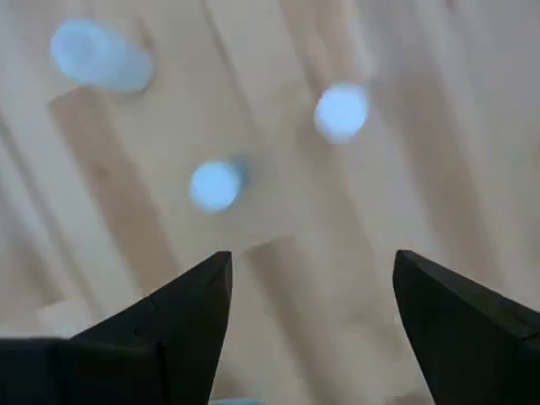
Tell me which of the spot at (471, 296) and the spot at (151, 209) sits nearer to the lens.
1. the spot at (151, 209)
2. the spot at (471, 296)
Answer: 2
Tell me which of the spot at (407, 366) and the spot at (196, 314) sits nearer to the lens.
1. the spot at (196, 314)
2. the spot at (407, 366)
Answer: 1
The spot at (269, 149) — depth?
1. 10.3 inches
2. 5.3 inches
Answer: 1
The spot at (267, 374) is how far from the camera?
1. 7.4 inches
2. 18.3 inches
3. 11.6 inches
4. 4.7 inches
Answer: 3
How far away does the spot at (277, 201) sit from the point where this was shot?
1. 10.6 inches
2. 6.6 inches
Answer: 1
